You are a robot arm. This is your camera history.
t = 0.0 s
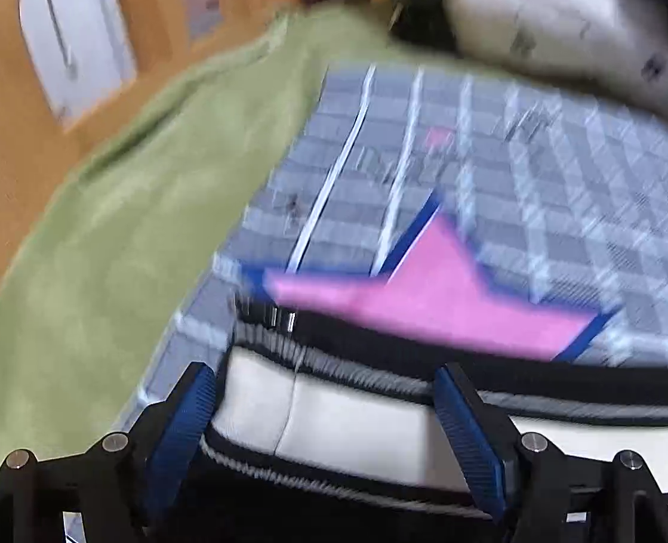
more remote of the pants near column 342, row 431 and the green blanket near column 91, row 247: the green blanket
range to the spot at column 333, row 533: 10 centimeters
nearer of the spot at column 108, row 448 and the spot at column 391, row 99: the spot at column 108, row 448
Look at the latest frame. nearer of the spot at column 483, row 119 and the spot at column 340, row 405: the spot at column 340, row 405
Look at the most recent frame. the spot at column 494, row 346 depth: 15 centimeters
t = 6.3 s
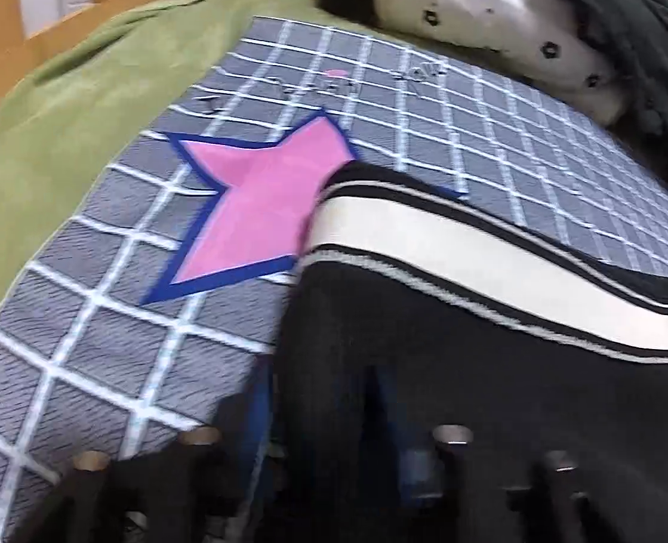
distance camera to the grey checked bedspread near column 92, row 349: 12 centimeters
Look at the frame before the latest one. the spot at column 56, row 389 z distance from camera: 14 centimeters
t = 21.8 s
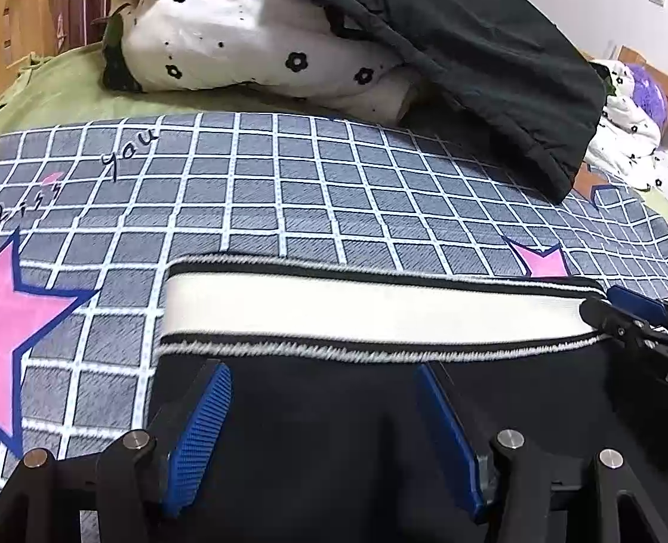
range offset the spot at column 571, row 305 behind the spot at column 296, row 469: 9 centimeters
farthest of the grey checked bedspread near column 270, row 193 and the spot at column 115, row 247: the grey checked bedspread near column 270, row 193
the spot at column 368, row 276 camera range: 17 centimeters
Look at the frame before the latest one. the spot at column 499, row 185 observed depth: 24 centimeters
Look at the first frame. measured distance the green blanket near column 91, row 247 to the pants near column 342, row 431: 20 centimeters
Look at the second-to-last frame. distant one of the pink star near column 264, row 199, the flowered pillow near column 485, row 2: the flowered pillow
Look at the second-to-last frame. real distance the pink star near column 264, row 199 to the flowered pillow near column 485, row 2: 42 centimeters
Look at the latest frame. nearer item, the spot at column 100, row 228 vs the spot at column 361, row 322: the spot at column 361, row 322
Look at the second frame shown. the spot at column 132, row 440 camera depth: 11 centimeters
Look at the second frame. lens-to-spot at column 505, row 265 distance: 15 centimeters
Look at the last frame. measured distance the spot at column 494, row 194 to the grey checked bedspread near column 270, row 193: 26 centimeters
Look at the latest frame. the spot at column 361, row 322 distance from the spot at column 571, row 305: 15 centimeters
